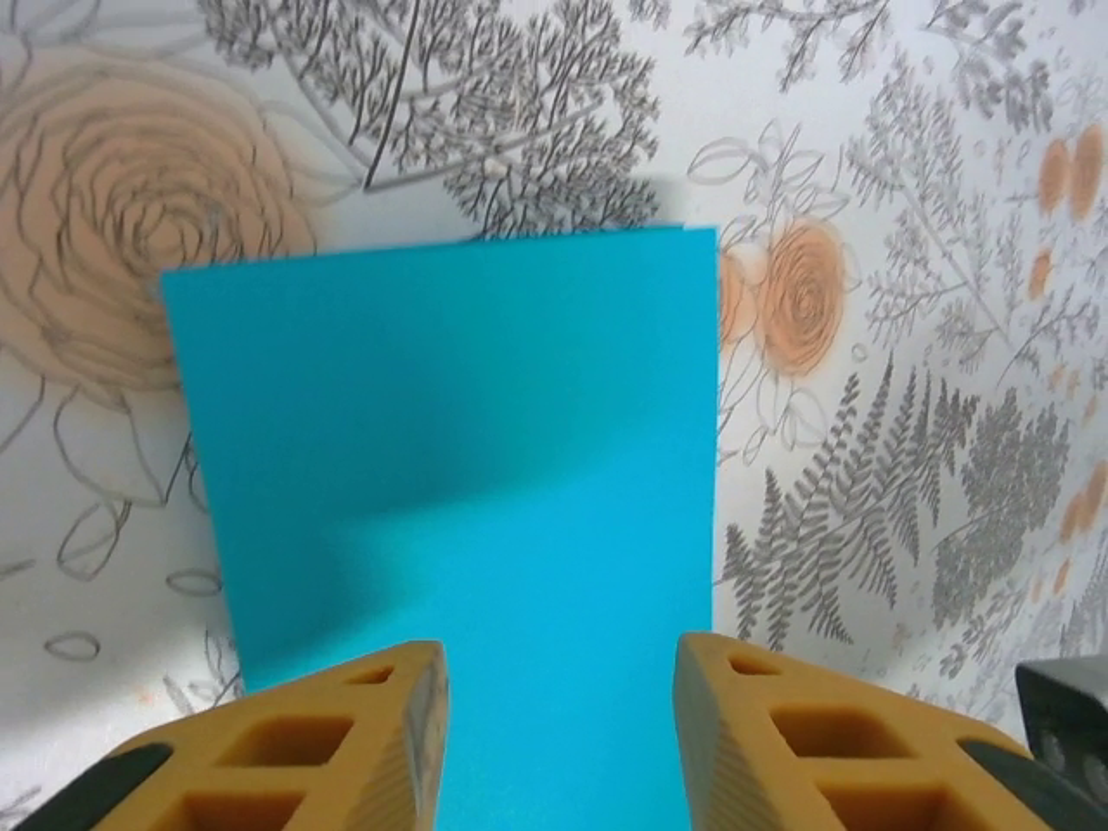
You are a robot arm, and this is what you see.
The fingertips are 3.6 cm off the table.
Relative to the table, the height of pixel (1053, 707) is 6.1 cm.
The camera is 10.0 cm above the table.
